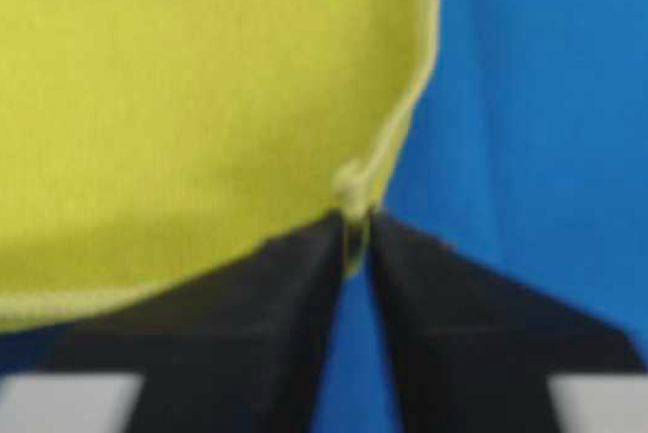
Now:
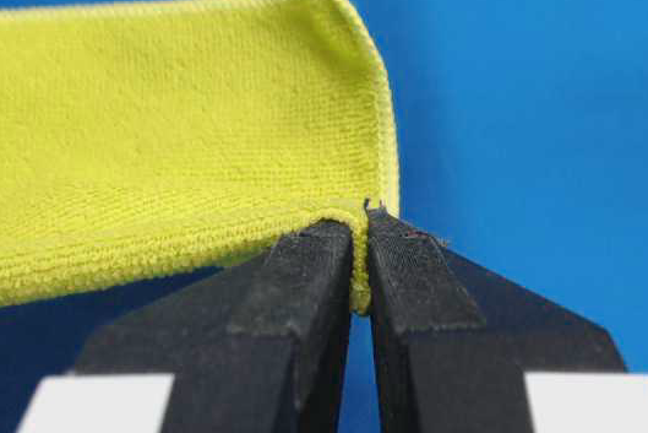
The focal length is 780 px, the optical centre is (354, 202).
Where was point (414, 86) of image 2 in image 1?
out of view
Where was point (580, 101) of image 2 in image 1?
out of view
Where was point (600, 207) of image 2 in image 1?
out of view
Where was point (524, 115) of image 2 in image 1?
out of view
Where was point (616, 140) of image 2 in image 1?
out of view
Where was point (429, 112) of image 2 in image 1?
out of view
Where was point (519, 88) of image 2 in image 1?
out of view
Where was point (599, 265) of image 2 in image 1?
out of view
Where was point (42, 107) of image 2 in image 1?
out of view
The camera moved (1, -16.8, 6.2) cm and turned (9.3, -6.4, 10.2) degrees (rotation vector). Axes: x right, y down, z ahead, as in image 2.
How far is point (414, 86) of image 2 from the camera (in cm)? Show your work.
Match in image 1: out of view, so can't triangulate
Depth ≈ 20.4 cm
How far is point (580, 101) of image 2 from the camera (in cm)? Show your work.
Match in image 1: out of view, so can't triangulate
Depth ≈ 20.0 cm
